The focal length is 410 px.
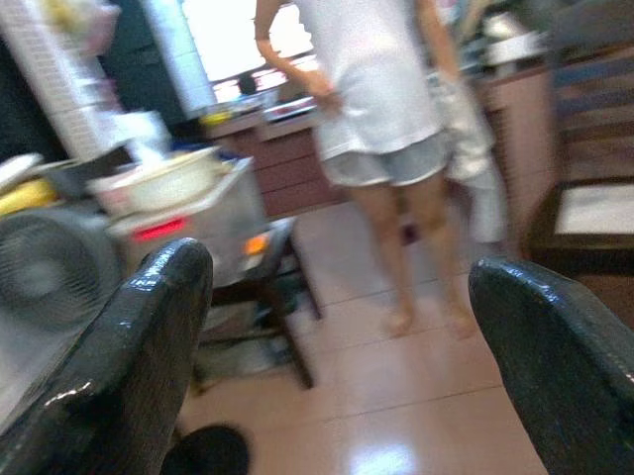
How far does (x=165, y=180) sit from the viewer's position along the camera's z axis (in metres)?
0.95

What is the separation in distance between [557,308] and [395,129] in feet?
3.15

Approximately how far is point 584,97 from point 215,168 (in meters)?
0.93

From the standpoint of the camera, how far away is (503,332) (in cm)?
8.9

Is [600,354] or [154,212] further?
[154,212]

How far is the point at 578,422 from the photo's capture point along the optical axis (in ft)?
0.22

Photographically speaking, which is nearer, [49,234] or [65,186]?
[49,234]

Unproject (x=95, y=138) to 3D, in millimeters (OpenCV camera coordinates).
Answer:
(-657, -294, 1151)

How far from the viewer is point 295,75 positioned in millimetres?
998

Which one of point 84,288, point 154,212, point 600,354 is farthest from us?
point 154,212

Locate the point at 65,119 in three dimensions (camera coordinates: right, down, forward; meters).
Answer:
(-0.715, -0.336, 1.105)

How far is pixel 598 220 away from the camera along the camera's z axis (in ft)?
2.73

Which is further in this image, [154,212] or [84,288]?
[154,212]

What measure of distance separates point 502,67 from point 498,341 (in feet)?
3.78

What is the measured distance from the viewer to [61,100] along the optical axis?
108.5cm

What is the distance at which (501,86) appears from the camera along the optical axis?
1036 millimetres

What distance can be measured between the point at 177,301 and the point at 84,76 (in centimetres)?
135.8

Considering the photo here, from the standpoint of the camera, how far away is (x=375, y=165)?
105.9 cm

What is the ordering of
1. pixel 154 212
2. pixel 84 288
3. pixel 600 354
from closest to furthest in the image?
pixel 600 354 < pixel 84 288 < pixel 154 212

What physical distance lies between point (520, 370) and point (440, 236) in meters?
1.14

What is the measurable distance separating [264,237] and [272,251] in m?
0.11

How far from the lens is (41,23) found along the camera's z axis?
1.02 m

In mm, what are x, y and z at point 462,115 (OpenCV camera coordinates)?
(364, -323, 1041)
